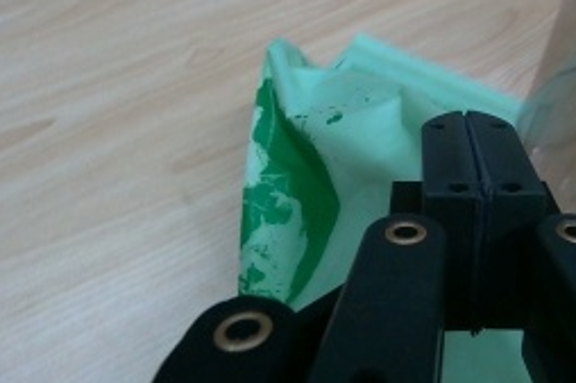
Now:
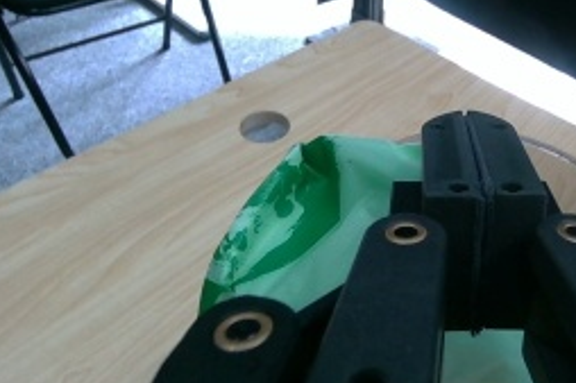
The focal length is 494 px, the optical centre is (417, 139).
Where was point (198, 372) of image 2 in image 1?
on the gripper
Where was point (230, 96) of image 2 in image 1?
out of view
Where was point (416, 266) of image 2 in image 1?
on the gripper
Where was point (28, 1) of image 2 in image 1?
out of view
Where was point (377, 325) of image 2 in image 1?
on the gripper
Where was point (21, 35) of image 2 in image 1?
out of view
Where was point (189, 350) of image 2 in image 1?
on the gripper
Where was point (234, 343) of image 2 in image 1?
on the gripper
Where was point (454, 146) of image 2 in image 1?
on the gripper
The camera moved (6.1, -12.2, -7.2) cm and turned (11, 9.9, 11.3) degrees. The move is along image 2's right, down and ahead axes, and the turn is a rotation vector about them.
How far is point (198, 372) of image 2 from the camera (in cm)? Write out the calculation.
Match in image 1: it moves with the camera, so can't triangulate
Estimated depth ≈ 5.0 cm
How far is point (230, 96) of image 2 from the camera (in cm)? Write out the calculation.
Match in image 1: out of view, so can't triangulate
Estimated depth ≈ 53.2 cm
